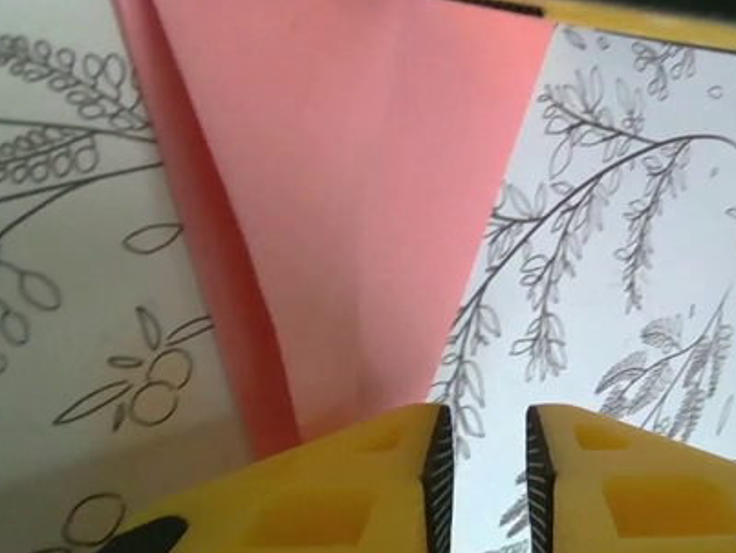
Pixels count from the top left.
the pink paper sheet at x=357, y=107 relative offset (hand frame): 1.8 cm left; 3.7 cm up; 2.4 cm forward
